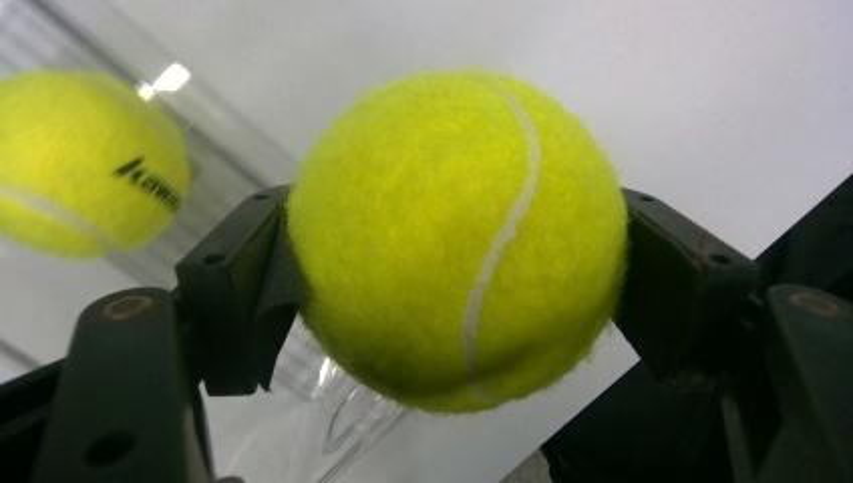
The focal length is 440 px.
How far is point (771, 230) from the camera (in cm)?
23.0
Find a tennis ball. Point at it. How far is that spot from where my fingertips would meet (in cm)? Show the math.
Where the fingertips would meet: pixel (446, 222), depth ≈ 10.8 cm
Tennis ball: pixel (93, 157), depth ≈ 13.1 cm
Ahead = object depth - fingertip depth = 13.1 - 10.8 = 2.3 cm
Right of the fingertips ≈ -10.6 cm
Down from the fingertips ≈ -2.1 cm
Total distance = sqrt(ahead^2 + right^2 + down^2) = sqrt(2.3^2 + (-10.6)^2 + (-2.1)^2) = 11.0 cm
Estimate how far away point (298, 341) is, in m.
0.225
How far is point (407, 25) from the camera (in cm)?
19.4
